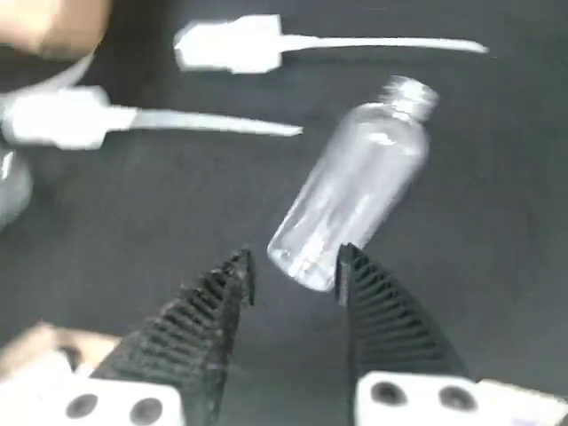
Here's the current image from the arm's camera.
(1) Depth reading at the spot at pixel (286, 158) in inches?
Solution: 8.7 inches
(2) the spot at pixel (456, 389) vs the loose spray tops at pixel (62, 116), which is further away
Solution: the loose spray tops at pixel (62, 116)
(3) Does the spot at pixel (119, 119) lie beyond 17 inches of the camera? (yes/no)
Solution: no
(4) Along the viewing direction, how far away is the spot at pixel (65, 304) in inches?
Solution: 9.4 inches
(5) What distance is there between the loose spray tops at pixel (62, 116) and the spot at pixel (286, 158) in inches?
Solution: 4.4 inches
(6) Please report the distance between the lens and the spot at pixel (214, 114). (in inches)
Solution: 8.3 inches
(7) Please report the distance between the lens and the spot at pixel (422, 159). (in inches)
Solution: 8.9 inches
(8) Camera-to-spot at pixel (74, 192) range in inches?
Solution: 8.6 inches
